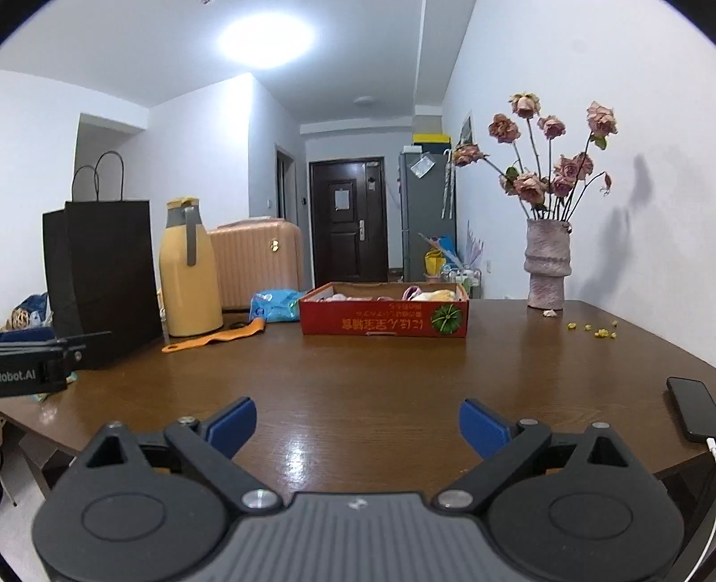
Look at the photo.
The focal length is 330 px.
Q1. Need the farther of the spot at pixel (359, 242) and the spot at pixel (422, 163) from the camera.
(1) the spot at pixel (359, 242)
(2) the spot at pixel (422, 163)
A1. 1

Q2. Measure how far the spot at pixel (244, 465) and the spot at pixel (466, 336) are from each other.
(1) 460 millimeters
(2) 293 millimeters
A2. 1

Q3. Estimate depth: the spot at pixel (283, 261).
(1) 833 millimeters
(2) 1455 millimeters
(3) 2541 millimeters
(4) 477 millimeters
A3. 1

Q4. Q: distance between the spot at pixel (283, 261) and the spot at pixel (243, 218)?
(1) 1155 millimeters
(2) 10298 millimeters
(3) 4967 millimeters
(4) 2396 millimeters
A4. 4

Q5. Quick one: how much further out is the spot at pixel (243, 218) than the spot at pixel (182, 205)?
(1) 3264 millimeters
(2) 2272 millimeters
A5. 2

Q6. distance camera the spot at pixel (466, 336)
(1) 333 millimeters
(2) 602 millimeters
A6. 2

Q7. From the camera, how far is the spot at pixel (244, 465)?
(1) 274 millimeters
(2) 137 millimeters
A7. 1

